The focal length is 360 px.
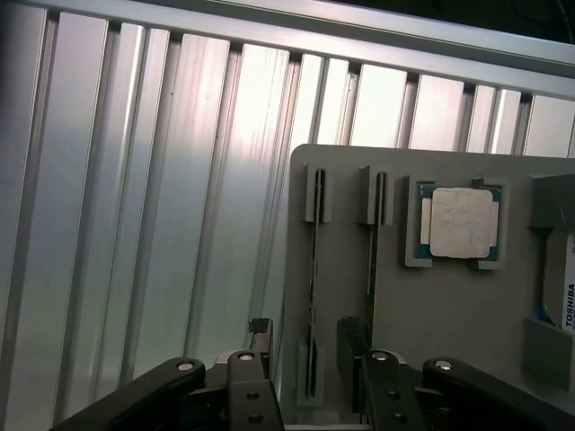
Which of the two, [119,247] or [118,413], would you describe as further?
[119,247]

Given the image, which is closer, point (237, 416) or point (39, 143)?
point (237, 416)

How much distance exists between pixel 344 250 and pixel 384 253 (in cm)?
2.6

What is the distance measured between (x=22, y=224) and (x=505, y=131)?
329mm

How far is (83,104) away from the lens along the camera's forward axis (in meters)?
0.230

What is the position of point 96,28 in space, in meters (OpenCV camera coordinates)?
(-0.124, -0.126, 0.229)

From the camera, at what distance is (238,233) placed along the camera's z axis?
9.27 inches

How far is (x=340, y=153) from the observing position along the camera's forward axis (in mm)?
229

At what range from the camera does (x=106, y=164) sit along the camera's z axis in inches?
9.11

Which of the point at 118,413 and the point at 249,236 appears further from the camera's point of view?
the point at 249,236

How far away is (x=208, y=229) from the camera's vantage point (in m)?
0.235

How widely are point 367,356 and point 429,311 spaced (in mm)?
143

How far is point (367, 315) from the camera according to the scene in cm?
22.8

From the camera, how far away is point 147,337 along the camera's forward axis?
234 mm

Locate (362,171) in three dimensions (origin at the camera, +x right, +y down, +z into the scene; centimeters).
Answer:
(4.8, -3.1, 22.3)

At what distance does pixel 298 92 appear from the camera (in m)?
0.236

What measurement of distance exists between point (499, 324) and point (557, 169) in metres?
0.112

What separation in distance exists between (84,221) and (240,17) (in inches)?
6.67

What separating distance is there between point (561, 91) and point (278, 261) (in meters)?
0.227

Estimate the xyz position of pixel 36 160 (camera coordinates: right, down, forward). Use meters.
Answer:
(-0.164, -0.039, 0.230)

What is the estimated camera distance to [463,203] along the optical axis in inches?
8.57
